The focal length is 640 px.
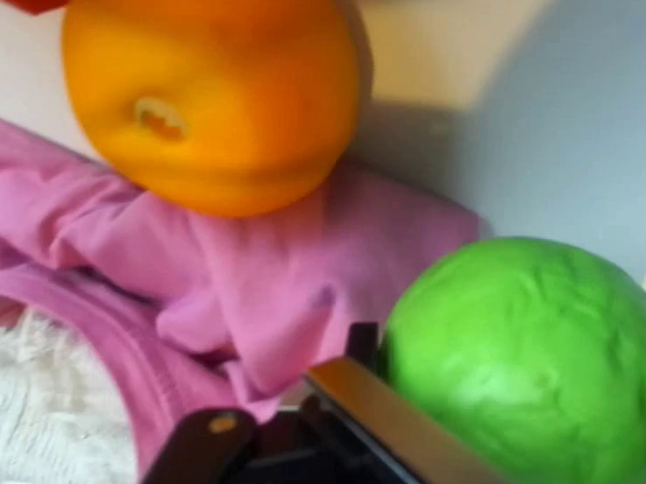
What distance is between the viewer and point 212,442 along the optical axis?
0.102m

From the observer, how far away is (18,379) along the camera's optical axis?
0.398 meters

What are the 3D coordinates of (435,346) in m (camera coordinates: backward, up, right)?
(-0.127, -0.021, 0.023)

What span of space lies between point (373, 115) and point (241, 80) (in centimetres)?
6.3

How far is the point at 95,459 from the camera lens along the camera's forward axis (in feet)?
1.221

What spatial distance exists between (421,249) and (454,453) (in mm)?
126

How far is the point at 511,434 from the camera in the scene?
0.114 meters

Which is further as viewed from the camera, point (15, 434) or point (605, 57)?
point (15, 434)

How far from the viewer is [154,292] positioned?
0.242 meters

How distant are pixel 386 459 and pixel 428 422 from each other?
12 millimetres

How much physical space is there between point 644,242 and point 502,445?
0.120 meters

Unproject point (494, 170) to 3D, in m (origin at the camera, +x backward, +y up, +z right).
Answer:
(-0.205, 0.023, 0.056)

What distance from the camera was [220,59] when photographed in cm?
15.4

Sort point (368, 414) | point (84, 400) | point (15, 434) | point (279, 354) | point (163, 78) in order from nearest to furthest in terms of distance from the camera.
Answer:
point (368, 414) < point (163, 78) < point (279, 354) < point (84, 400) < point (15, 434)

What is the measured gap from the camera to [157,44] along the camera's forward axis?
0.154 m

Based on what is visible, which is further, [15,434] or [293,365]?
[15,434]

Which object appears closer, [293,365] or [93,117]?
[93,117]

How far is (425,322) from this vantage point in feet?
0.432

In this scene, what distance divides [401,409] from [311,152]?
0.088 metres

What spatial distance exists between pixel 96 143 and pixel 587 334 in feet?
0.431

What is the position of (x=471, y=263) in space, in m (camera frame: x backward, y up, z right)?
(-0.137, -0.005, 0.032)

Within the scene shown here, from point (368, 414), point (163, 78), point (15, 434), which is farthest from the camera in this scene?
point (15, 434)

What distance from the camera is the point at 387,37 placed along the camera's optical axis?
18.9 cm
